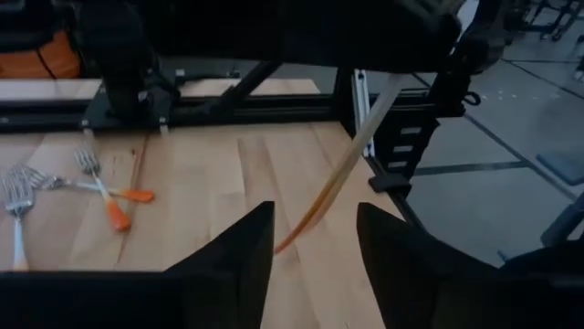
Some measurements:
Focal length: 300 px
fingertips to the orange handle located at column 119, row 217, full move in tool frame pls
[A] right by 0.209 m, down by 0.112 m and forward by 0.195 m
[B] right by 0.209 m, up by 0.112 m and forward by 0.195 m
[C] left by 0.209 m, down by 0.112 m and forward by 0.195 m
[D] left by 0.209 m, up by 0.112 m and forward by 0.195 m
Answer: [C] left by 0.209 m, down by 0.112 m and forward by 0.195 m
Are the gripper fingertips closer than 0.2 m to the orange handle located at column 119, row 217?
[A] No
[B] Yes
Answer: [A] No
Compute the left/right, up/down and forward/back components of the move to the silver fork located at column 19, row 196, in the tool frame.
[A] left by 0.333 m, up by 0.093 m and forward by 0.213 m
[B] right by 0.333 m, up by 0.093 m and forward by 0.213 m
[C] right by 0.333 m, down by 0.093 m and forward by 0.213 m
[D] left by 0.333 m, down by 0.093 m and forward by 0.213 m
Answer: [D] left by 0.333 m, down by 0.093 m and forward by 0.213 m
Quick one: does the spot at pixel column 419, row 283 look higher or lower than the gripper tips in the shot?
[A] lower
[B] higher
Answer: [A] lower
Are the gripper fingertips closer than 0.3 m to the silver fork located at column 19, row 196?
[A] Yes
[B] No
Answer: [B] No
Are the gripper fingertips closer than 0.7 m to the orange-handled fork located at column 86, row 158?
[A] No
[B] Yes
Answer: [B] Yes
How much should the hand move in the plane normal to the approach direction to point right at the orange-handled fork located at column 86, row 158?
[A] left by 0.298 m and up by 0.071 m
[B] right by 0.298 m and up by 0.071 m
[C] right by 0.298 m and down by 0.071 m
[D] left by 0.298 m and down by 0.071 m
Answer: [D] left by 0.298 m and down by 0.071 m
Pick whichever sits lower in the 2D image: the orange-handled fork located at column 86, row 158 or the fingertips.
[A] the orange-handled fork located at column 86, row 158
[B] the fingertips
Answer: [B] the fingertips
